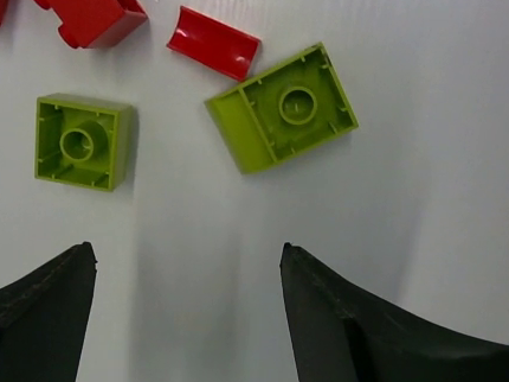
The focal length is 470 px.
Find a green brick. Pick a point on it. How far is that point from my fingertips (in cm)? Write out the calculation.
Where the fingertips would meet: at (185, 256), depth ≈ 14.9 cm
Green brick: at (288, 109), depth ≈ 16.6 cm
Forward = object depth − fingertip depth = 16.6 − 14.9 = 1.7 cm
Right of the fingertips ≈ 3.6 cm
Down from the fingertips ≈ -5.0 cm
Total distance = √(forward² + right² + down²) = √(1.7² + 3.6² + (-5.0)²) = 6.4 cm
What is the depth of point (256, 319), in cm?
21.3
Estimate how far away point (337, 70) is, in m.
0.175
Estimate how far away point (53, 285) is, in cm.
11.2
